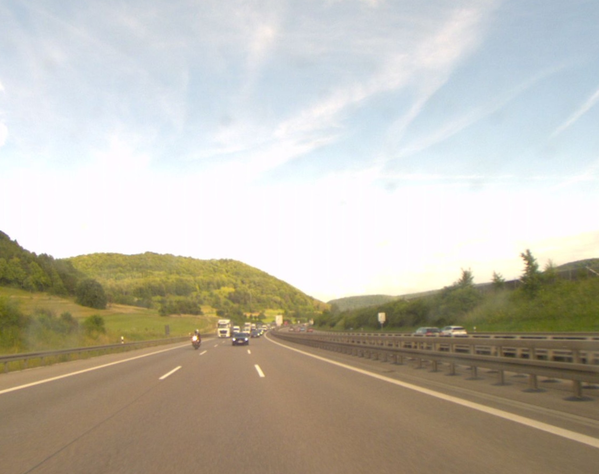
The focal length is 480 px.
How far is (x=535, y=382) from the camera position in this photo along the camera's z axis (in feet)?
35.9

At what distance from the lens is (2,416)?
8.75 meters

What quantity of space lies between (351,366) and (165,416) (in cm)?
1299

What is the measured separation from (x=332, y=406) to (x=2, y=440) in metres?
6.35

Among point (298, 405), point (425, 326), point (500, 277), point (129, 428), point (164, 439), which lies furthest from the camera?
point (425, 326)

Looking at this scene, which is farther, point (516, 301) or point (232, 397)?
point (516, 301)

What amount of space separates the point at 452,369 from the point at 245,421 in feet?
27.9

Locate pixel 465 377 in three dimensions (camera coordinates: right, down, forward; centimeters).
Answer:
(481, 422, 1457)

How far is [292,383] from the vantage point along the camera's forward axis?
14308mm

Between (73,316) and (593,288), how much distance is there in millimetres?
54151

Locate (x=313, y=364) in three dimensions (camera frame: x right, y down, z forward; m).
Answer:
(0.55, 5.92, 22.18)

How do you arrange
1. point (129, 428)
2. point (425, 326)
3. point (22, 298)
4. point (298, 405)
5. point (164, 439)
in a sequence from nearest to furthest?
1. point (164, 439)
2. point (129, 428)
3. point (298, 405)
4. point (22, 298)
5. point (425, 326)

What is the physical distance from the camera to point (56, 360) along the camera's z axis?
2570 cm

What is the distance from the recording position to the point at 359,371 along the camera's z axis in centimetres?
1795

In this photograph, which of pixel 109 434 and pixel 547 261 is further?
pixel 547 261

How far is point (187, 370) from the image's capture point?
64.8ft

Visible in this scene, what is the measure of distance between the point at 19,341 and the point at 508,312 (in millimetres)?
54633

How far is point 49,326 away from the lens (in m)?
40.0

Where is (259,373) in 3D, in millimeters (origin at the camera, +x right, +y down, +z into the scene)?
(-1615, 5191, 17933)

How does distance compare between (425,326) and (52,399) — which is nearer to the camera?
(52,399)

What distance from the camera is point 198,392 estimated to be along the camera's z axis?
12.5m

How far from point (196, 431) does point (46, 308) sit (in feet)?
135

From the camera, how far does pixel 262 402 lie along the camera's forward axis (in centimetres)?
1063
